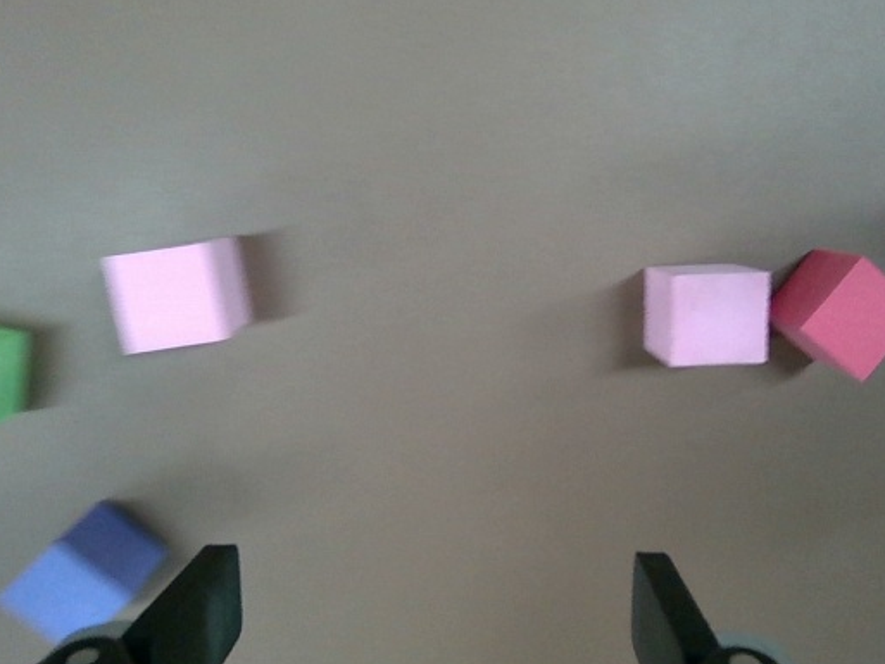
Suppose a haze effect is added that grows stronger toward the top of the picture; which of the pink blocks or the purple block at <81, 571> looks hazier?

The pink blocks

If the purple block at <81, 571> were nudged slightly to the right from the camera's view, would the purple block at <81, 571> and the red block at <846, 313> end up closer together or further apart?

Closer together

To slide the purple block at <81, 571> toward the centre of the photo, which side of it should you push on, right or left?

Left

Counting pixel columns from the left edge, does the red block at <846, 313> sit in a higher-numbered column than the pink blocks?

Yes

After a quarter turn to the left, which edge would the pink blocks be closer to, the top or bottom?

Bottom

